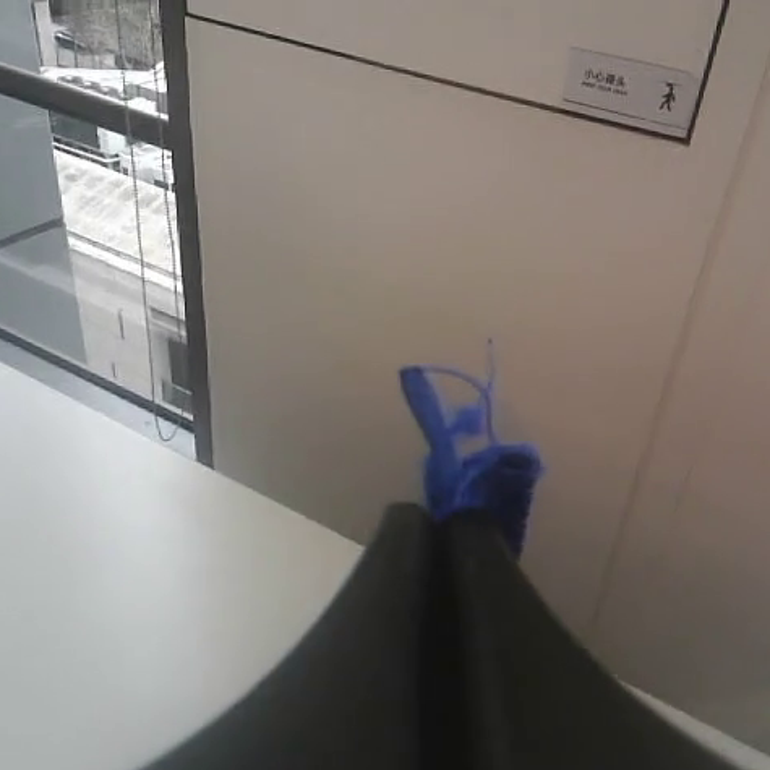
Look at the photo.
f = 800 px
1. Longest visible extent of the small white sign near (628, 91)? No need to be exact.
0.15 m.
